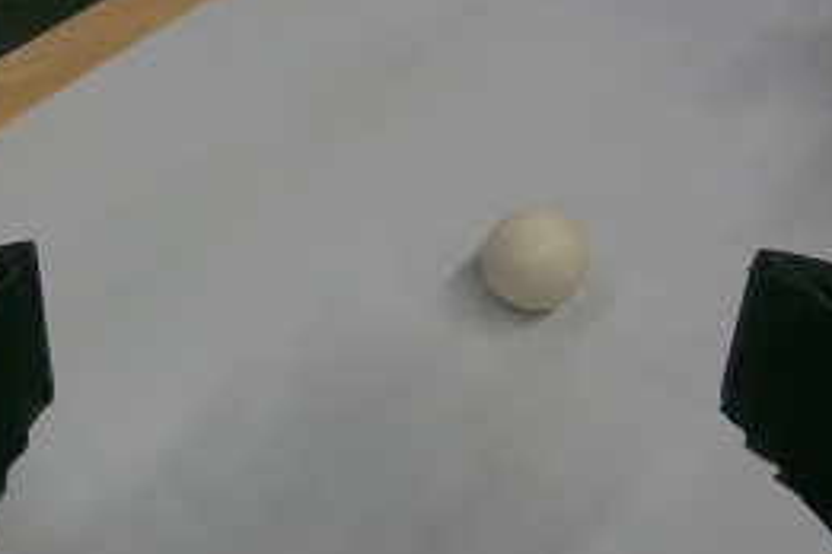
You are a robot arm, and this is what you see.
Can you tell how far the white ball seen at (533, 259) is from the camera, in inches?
It's 10.2 in away.
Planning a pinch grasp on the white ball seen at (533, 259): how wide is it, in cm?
roughly 3.8 cm
